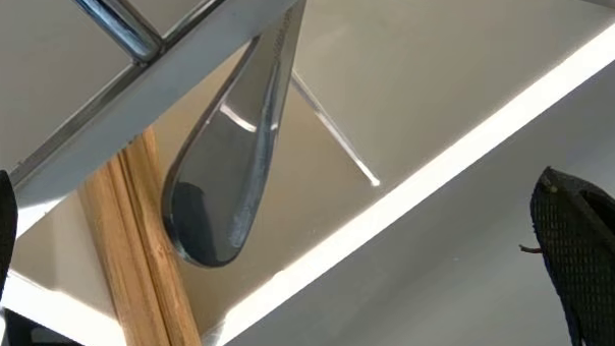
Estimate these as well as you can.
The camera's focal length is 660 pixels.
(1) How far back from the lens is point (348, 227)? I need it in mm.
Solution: Its depth is about 173 mm.
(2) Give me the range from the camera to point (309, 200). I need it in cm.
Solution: Somewhere near 18.1 cm.
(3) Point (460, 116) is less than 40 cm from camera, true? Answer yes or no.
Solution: yes
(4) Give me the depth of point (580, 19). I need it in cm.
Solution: 16.8 cm.
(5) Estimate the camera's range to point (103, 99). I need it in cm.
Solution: 13.3 cm from the camera.
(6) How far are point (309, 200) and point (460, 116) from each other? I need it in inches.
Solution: Best guess: 1.7 in.
